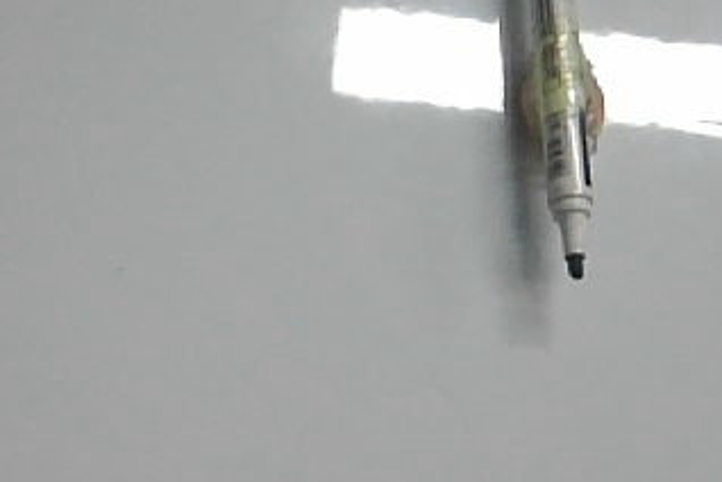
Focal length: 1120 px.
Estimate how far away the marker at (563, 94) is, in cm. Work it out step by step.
Real size ≈ 2.1 cm
Endpoints: (537, 96), (596, 93)
Size in pixels = sqrt((596 - 537)^2 + (96 - 93)^2) = 59 px
Distance = focal length * real size / size in pixels = 1120 * 2.1 / 59 = 39.9 cm
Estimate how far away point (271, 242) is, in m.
0.37
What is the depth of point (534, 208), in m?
0.39
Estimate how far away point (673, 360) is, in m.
0.38
